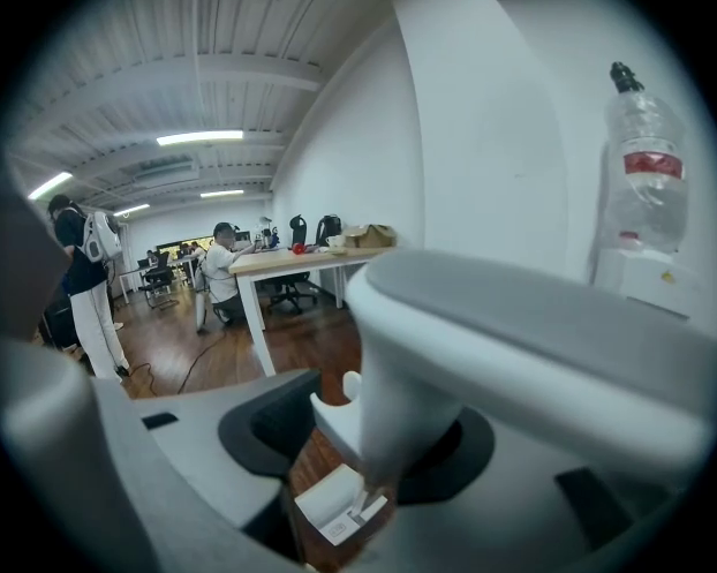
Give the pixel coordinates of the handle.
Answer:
[413,372]

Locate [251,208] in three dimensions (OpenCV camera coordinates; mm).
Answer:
(-3012, -2219, 4205)

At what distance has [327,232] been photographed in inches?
64.61

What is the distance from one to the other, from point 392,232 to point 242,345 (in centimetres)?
153.4

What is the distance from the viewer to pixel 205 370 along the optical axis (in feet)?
3.143

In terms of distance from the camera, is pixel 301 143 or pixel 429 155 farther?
pixel 301 143

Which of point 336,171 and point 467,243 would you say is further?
point 336,171

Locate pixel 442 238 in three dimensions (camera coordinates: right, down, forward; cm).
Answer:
(34.0, -19.7, 65.2)

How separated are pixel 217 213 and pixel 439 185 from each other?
5.464m

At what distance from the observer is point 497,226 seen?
1.529ft

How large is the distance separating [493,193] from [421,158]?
0.610 metres

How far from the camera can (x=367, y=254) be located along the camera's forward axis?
3.185ft

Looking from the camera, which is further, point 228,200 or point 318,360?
point 228,200

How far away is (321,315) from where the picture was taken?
6.187 ft

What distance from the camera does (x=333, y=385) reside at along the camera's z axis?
94.4cm

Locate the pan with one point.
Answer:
(334, 507)

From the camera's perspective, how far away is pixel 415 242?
1.056 metres

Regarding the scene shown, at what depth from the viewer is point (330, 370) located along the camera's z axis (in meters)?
1.068

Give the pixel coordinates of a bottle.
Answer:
(642, 152)

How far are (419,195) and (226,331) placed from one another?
2.081 meters
